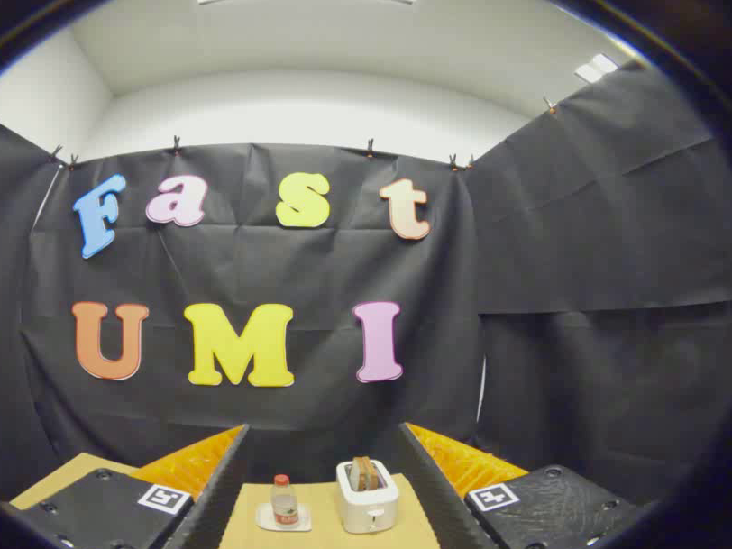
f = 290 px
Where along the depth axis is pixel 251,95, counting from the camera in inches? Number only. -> 45.2
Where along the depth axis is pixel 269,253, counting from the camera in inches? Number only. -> 36.5
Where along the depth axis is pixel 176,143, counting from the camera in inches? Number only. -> 37.6
